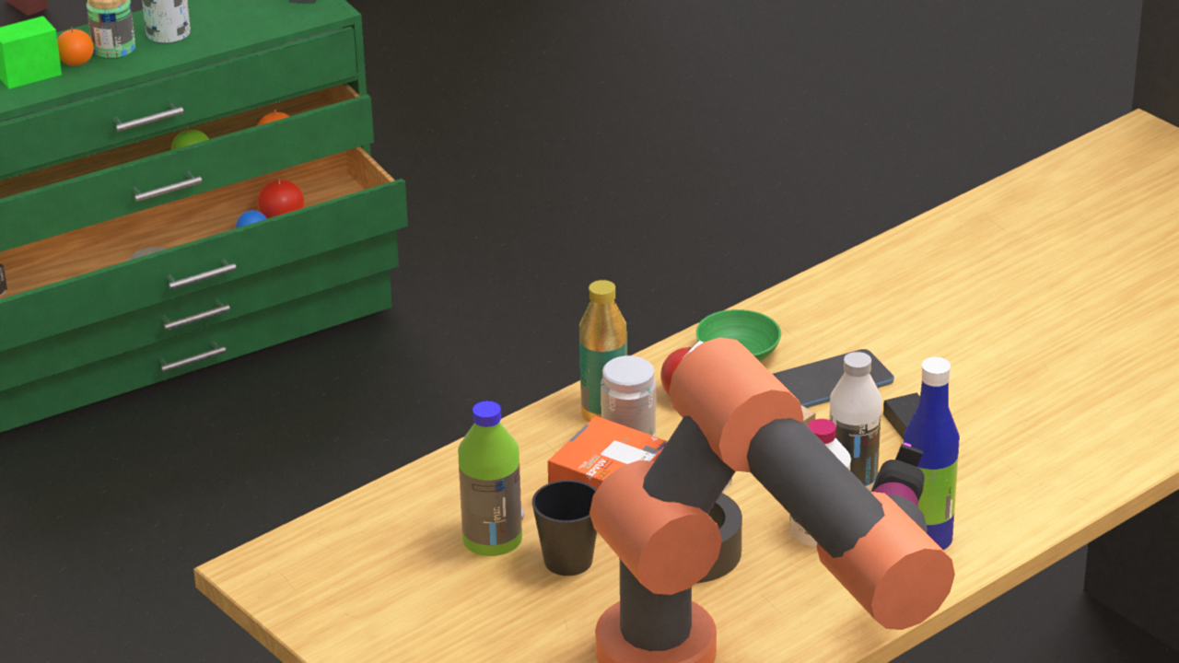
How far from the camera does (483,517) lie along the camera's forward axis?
3182 millimetres

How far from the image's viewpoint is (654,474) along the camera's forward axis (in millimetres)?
2944

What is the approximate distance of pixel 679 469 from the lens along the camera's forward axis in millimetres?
2925

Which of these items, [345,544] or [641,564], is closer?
[641,564]

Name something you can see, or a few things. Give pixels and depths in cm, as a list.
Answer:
- bowl (743, 330): 355.5 cm

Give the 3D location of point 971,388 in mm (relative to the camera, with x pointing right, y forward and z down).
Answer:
(454, 3465, 67)

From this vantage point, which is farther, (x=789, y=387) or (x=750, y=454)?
(x=789, y=387)

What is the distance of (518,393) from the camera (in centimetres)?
496.8

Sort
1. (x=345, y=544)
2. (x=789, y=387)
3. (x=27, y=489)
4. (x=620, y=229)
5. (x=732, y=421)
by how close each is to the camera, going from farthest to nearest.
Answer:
(x=620, y=229) → (x=27, y=489) → (x=789, y=387) → (x=345, y=544) → (x=732, y=421)

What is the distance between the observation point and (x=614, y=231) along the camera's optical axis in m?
5.398

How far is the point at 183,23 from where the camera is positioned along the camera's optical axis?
4864 mm

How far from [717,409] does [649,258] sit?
8.009 feet

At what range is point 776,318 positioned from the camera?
3.596m

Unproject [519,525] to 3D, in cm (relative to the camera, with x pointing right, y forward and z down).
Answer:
(-7.8, 321.3, 21.4)

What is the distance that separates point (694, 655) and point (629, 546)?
0.161 metres

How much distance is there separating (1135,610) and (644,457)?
56.12 inches

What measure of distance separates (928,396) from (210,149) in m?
2.038

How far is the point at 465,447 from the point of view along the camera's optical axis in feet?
10.353
